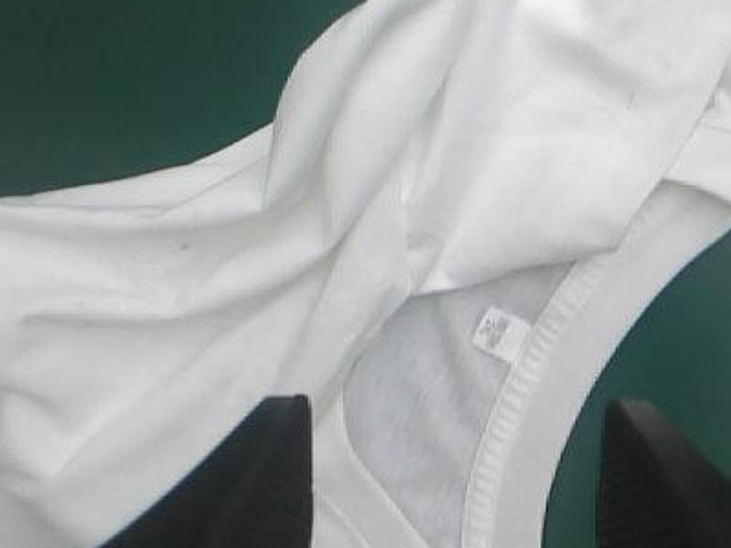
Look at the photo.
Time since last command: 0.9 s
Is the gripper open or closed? Open
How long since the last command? The last command was 0.9 s ago.
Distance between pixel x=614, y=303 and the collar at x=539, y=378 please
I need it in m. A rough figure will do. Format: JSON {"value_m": 0.03}
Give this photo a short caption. Rumpled white garment on dark green
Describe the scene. A crumpled white garment, apparently a shirt, lies on a dark green surface. Part of its greyish inside is showing, with a small white tag next to a ribbed band. Two dark gripper fingers reach in from the bottom of the view.
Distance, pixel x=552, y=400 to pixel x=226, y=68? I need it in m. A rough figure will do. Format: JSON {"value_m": 0.16}
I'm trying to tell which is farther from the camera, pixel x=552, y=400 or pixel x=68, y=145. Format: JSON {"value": "pixel x=68, y=145"}
